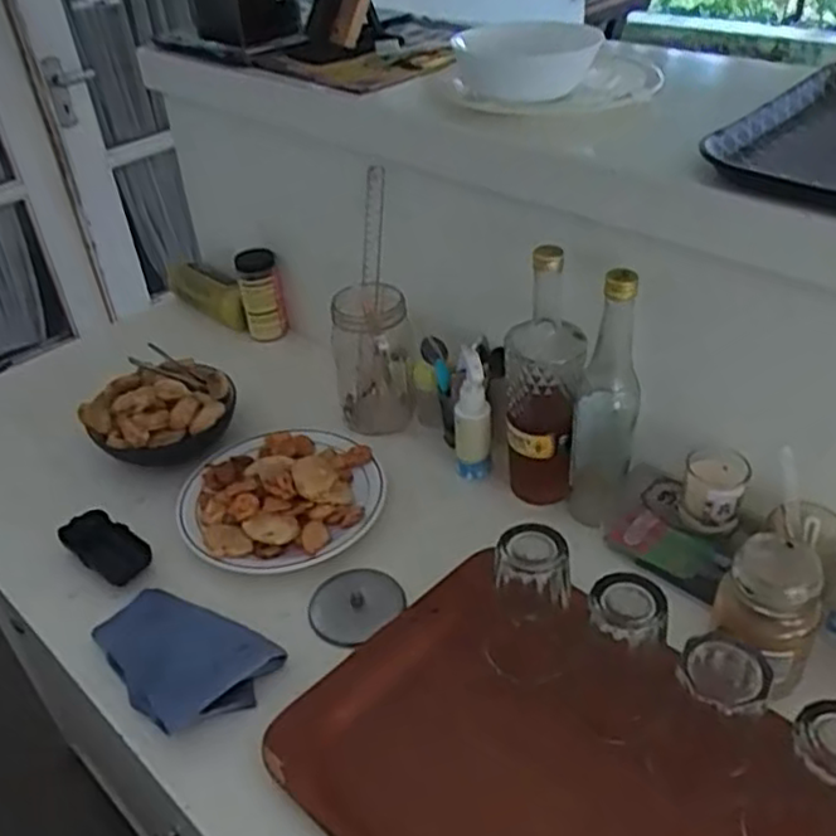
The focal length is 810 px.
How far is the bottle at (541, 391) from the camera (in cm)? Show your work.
Opposite edges: (546, 244), (546, 505)
True size ≈ 25.8 cm
Apparent size = 505 - 244 = 261 px
Depth = focal length · true size / apparent size = 810 · 25.8 / 261 = 80.1 cm
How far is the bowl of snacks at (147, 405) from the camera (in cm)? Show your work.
Opposite edges: (116, 459), (209, 365)
True size ≈ 15.3 cm
Apparent size = √((209 - 116)² + (459 - 365)²) = 132 px
Depth = focal length · true size / apparent size = 810 · 15.3 / 132 = 93.9 cm
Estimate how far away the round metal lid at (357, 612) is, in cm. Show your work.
Opposite edges: (316, 634), (390, 575)
True size ≈ 8.9 cm
Apparent size = √((390 - 316)² + (634 - 575)²) = 95 px
Depth = focal length · true size / apparent size = 810 · 8.9 / 95 = 75.9 cm
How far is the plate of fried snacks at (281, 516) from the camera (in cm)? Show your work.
Opposite edges: (182, 535), (382, 469)
True size ≈ 22.3 cm
Apparent size = √((382 - 182)² + (535 - 469)²) = 211 px
Depth = focal length · true size / apparent size = 810 · 22.3 / 211 = 85.6 cm
